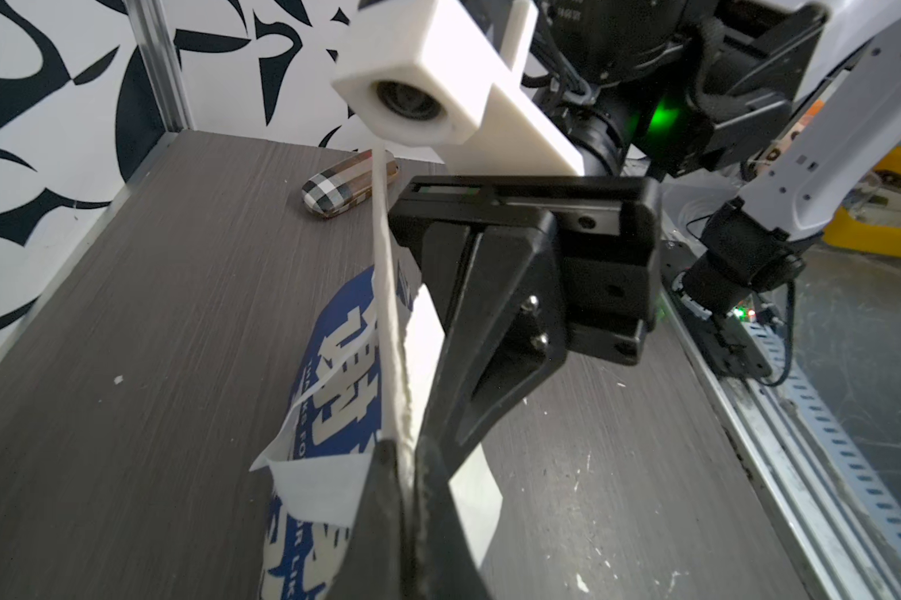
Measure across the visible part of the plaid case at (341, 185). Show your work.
Real size ~ 6.1 cm
Edge pixels: (332, 166), (352, 206)
Size in pixels = sqrt((352 - 332)**2 + (206 - 166)**2) = 45 px
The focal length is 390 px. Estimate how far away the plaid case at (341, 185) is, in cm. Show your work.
Distance from the camera = focal length * real size / size in pixels = 390 * 6.1 / 45 = 52.9 cm
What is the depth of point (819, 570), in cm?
32.2
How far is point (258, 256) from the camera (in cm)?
47.0
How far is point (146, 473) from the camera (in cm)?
30.7
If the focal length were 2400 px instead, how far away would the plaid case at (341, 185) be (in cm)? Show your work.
Distance from the camera = focal length * real size / size in pixels = 2400 * 6.1 / 45 = 325.3 cm
